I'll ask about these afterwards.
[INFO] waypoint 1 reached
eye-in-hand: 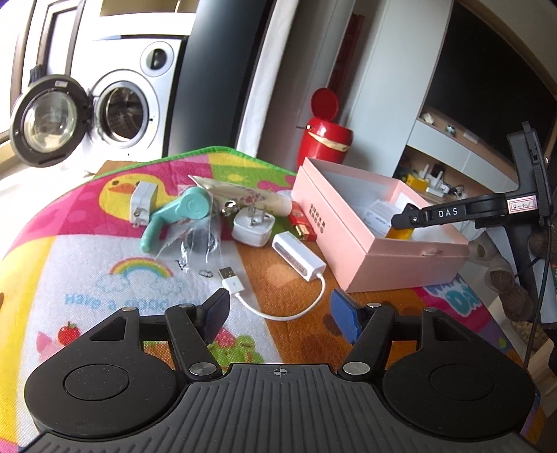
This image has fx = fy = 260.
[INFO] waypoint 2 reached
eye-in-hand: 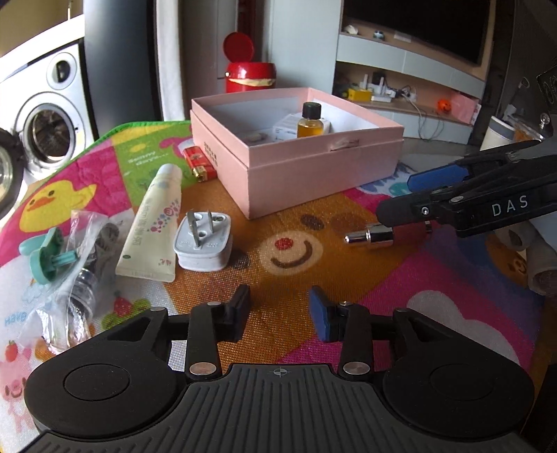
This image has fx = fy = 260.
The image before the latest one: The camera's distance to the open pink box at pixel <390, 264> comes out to 246 millimeters.
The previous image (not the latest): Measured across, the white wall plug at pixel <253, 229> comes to 41 millimeters.
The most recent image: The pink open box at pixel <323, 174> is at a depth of 242 millimeters.
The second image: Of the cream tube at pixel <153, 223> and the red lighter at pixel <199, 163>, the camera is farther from the red lighter.
